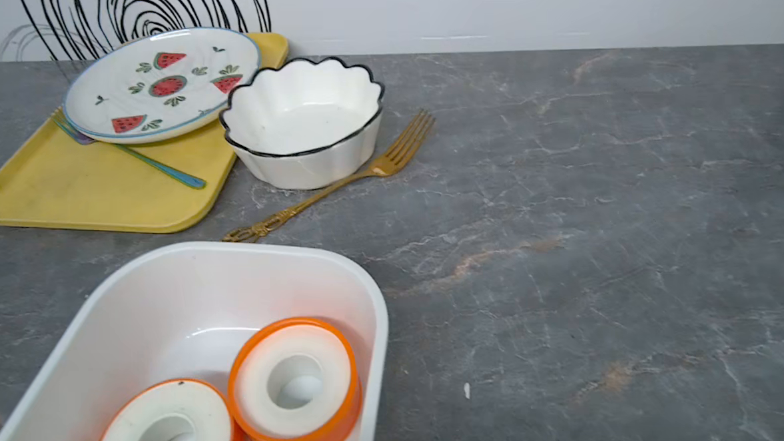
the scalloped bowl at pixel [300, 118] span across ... 13.5 centimeters
